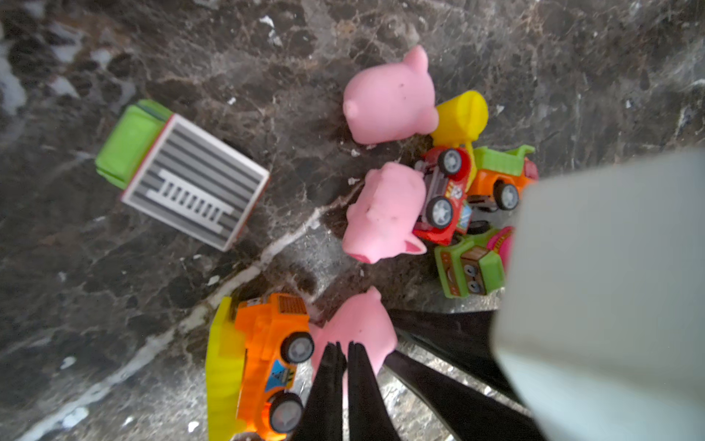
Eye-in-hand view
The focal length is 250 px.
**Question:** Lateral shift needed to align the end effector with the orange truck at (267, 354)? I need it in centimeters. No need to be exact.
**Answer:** Maybe 3 centimeters left.

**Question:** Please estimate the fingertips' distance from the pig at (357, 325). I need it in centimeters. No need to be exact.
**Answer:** I estimate 2 centimeters.

